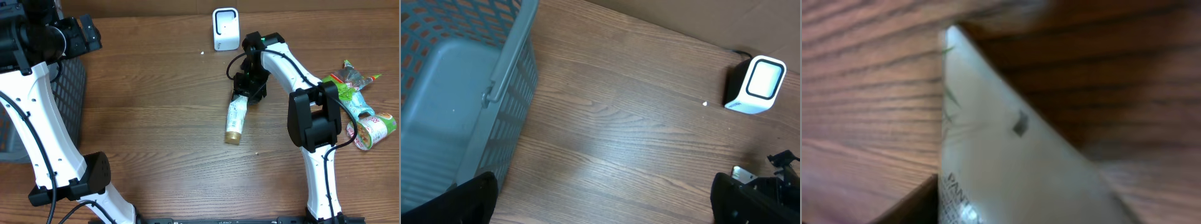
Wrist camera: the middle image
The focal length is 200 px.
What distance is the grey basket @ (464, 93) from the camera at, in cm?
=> ~45.4 cm
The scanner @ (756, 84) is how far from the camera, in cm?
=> ~46.6 cm
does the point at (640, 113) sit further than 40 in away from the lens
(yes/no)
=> No
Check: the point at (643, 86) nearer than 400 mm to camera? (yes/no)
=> No
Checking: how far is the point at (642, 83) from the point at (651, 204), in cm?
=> ~29.5 cm
